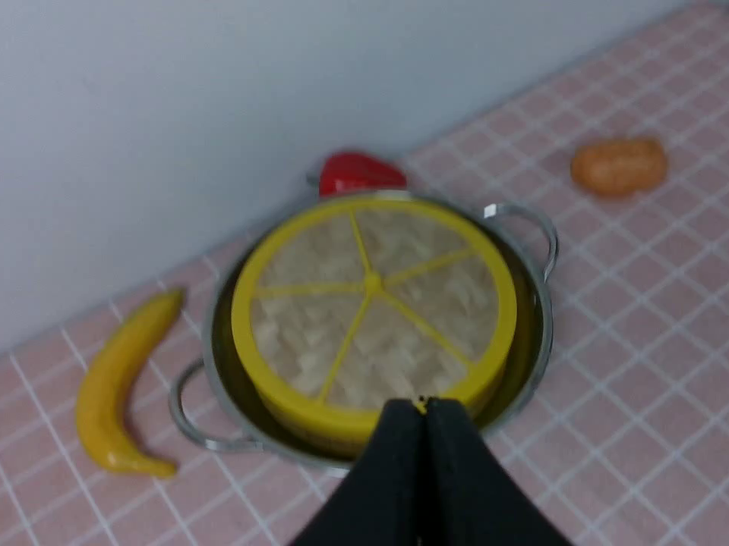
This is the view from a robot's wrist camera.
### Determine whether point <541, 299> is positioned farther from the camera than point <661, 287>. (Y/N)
N

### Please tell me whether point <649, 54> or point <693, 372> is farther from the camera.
point <649, 54>

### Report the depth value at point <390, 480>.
87 mm

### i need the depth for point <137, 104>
498 mm

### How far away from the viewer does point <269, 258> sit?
564 mm

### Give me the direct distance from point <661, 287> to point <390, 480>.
606 mm

